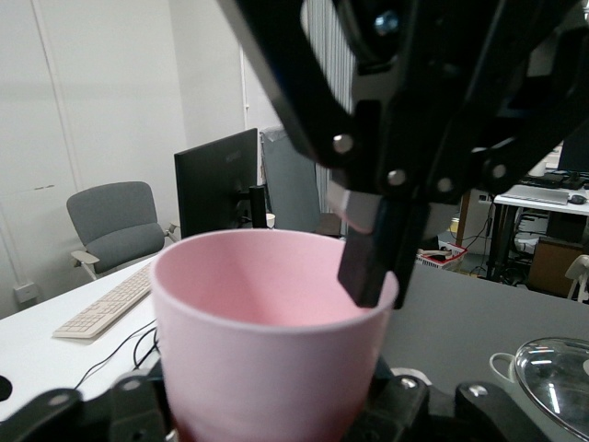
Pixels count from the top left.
The vertical component of the cup's offset from the gripper axis, in the wrist image, is 4.2 centimetres up.
The camera is separated from the cup by 8.3 centimetres.
